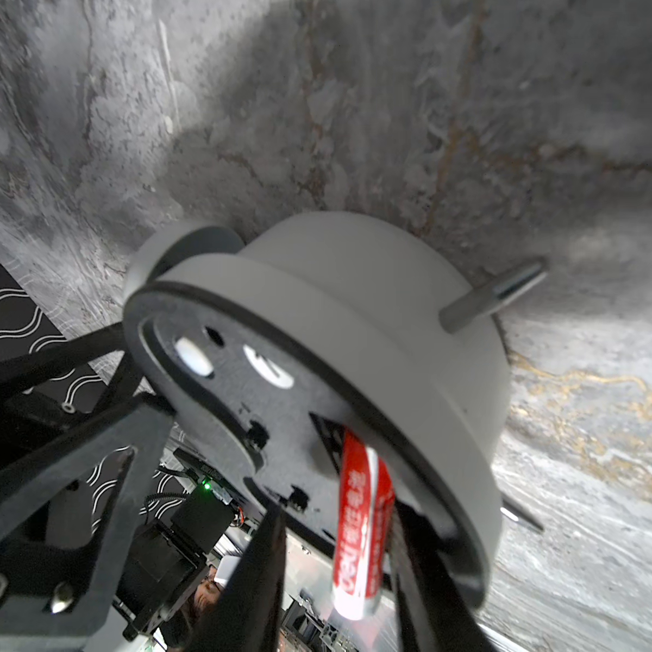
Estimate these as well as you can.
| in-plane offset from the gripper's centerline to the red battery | 0.1 inches to the right / 0.6 inches up. |
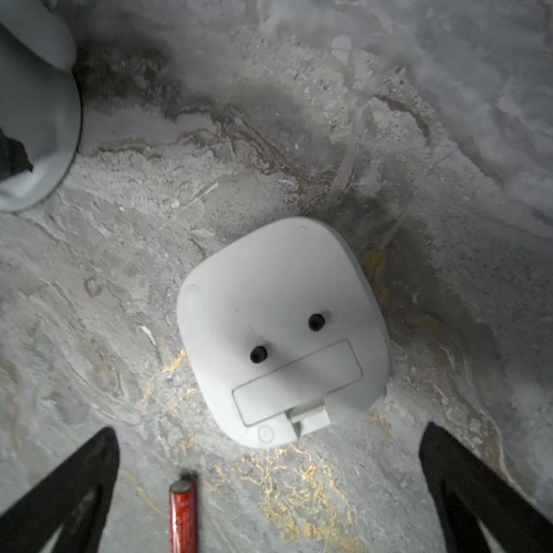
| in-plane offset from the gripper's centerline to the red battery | 2.1 inches to the left / 4.1 inches down. |
